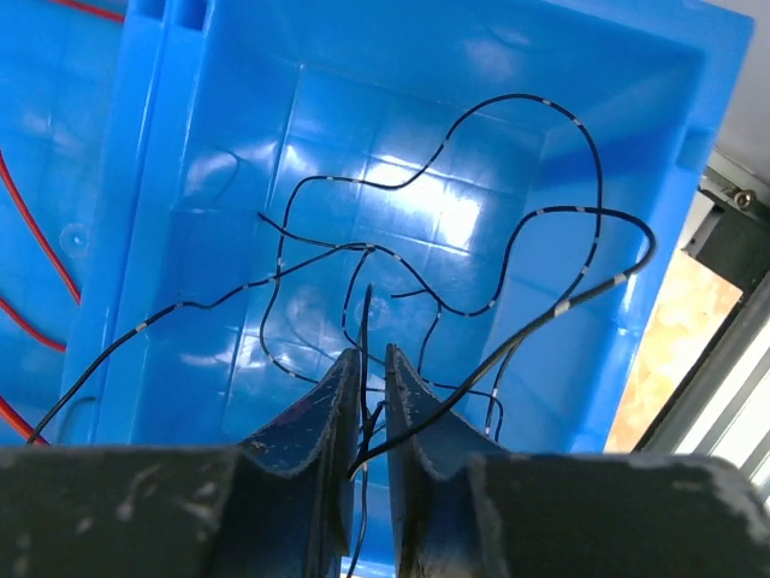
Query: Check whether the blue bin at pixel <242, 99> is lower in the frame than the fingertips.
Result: No.
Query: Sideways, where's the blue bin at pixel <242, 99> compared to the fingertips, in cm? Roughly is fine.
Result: The arm's lateral step to align the jaws with the blue bin at pixel <242, 99> is 4 cm to the left.
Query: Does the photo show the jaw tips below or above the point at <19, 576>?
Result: In the photo, the jaw tips are above the point at <19, 576>.
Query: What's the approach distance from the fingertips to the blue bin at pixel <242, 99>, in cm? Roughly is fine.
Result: Only counting the approach direction, the blue bin at pixel <242, 99> is forward of the fingertip plane by 7 cm.
